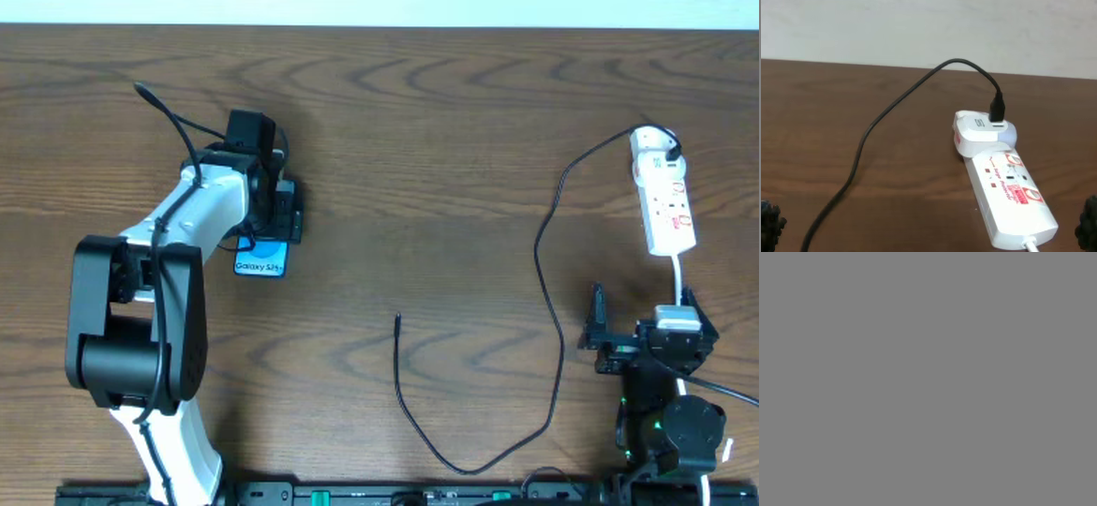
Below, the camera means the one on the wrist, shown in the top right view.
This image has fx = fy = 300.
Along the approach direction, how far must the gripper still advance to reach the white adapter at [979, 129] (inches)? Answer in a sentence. In the gripper's forward direction, the gap from the tips to the white adapter at [979, 129] measures 9.3 inches.
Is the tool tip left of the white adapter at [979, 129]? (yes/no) Yes
